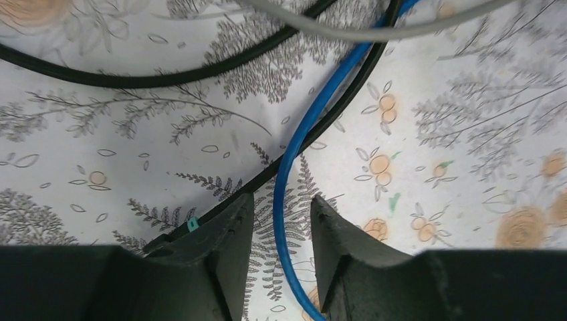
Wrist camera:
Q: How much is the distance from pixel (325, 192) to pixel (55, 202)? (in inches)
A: 5.7 inches
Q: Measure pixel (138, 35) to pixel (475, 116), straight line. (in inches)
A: 7.8 inches
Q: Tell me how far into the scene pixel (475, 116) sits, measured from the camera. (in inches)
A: 7.1 inches
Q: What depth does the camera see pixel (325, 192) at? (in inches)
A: 6.8 inches
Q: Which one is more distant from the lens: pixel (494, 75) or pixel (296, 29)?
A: pixel (494, 75)
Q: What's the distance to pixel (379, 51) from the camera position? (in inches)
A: 6.1 inches
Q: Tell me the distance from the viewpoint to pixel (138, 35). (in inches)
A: 5.4 inches
